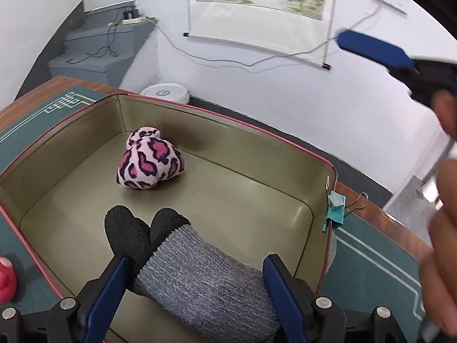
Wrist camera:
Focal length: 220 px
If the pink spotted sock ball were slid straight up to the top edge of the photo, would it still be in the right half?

no

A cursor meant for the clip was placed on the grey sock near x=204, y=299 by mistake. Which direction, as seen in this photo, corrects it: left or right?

right

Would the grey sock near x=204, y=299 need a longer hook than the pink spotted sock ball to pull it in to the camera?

no

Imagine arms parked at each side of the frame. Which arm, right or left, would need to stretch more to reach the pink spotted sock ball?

right

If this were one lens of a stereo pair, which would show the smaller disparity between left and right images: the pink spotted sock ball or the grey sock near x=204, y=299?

the pink spotted sock ball

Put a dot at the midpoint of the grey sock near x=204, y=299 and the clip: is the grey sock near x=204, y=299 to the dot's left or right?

left

